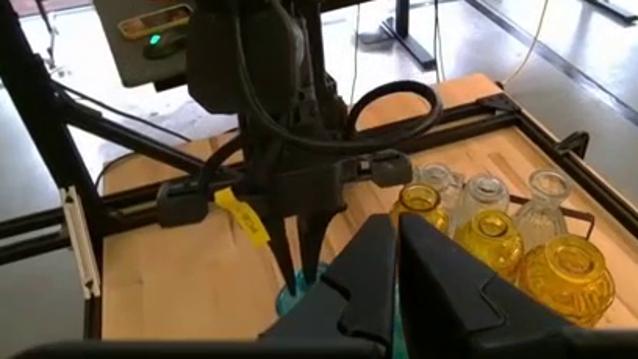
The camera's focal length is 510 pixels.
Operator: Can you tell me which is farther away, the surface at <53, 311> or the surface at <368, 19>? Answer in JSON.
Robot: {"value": "surface at <368, 19>"}
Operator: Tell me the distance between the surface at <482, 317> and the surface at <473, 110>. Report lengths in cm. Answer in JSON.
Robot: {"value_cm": 93.0}
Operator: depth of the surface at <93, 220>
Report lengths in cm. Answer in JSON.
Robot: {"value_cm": 75.8}
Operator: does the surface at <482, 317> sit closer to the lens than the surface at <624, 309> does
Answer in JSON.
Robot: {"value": true}
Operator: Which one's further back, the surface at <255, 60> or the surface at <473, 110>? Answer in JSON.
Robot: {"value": "surface at <473, 110>"}
